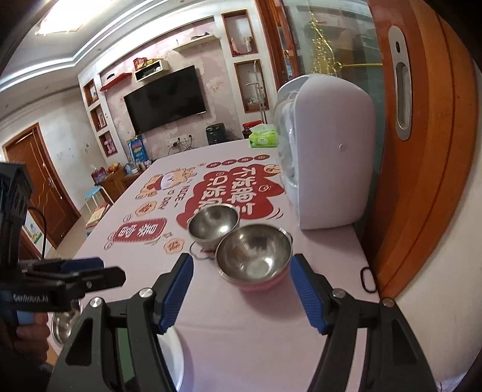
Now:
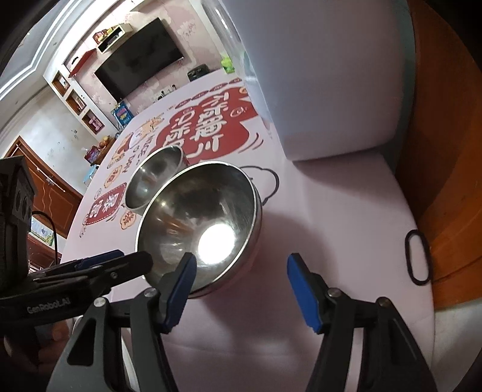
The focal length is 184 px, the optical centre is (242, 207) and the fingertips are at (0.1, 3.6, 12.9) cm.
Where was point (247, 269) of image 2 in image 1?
[277, 281]
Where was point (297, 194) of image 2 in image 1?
[303, 247]
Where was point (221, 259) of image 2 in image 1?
[263, 275]
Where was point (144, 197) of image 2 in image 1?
[201, 233]
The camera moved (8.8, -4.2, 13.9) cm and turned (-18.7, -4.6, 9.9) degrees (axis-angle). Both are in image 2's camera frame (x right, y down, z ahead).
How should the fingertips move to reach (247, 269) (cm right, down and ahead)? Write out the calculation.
Same point in image 1: (277, 281)
Lens distortion: too large to triangulate
Estimated depth ≈ 12.8 cm
Right of the camera ≈ 0.4 cm
Down from the camera ≈ 4.5 cm
From the fingertips = (right, down, depth) − fingertips = (0.4, 4.5, 12.8) − (0.1, 3.6, 12.9) = (0.3, 0.9, -0.1) cm
Would closing now pinch that exact spot? yes
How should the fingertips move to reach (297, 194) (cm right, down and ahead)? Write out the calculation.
Same point in image 1: (303, 247)
Lens distortion: too large to triangulate
Estimated depth ≈ 18.8 cm
Right of the camera ≈ 5.8 cm
Down from the camera ≈ -1.4 cm
From the fingertips = (right, down, depth) − fingertips = (5.8, -1.4, 18.8) − (0.1, 3.6, 12.9) = (5.7, -5.0, 5.9) cm
Would closing now pinch that exact spot? no
